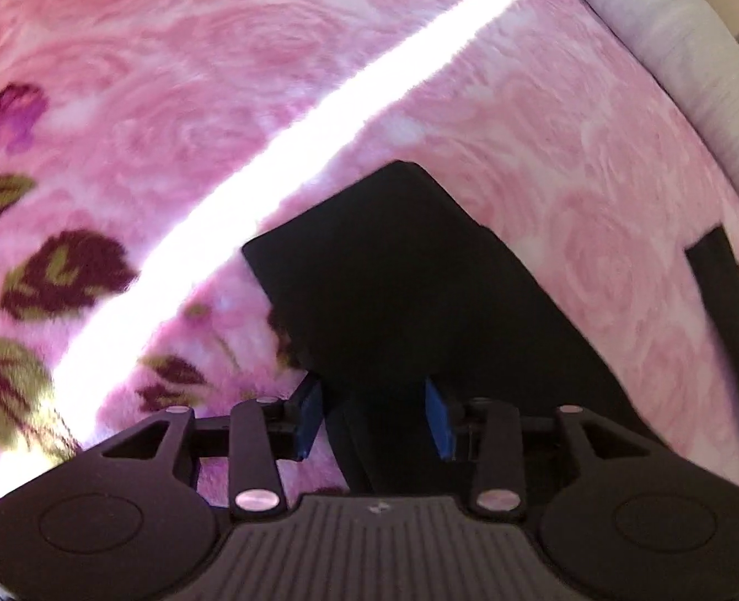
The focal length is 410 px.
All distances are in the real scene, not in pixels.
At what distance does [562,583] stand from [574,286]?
0.219 meters

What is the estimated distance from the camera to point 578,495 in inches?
2.26

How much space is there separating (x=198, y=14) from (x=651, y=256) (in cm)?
37.7

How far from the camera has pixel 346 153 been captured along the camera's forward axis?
0.673 feet

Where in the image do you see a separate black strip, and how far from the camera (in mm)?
(733, 318), 286 mm

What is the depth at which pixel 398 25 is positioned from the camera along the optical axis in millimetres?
269

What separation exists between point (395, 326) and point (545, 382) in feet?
0.232

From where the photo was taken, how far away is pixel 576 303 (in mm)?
227

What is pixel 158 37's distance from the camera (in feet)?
0.620

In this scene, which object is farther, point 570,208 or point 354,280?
point 570,208

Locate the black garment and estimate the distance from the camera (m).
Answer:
[402, 285], 0.171 m

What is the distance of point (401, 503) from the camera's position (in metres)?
0.062

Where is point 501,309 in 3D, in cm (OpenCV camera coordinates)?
(5.7, 0.4, 17.5)

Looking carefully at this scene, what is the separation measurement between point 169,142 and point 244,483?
167 mm

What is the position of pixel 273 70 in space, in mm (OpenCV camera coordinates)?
(-56, -132, 208)

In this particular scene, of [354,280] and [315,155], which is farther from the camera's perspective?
[315,155]

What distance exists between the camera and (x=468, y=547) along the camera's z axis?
51 millimetres

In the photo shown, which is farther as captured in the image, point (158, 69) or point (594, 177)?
point (594, 177)

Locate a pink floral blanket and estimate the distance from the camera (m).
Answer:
(177, 113), 0.178 m

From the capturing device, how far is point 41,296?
13.0 cm
